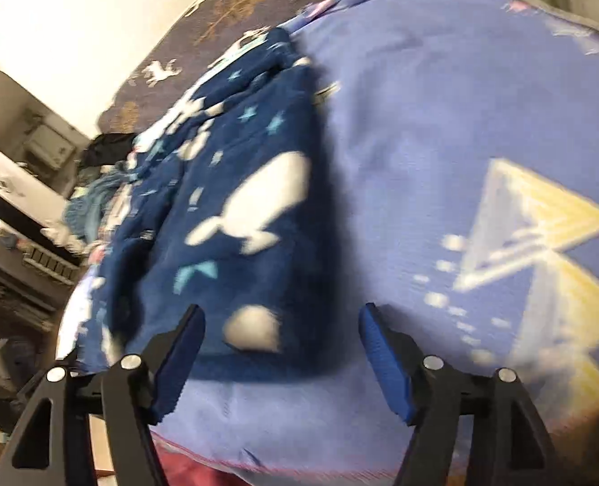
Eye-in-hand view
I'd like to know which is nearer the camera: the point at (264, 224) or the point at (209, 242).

point at (264, 224)

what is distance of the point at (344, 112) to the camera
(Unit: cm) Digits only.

19.7

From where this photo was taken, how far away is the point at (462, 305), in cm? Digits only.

9.4

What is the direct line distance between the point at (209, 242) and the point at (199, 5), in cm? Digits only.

150.2

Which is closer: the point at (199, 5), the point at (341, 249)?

point at (341, 249)

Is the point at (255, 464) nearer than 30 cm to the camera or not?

Yes.

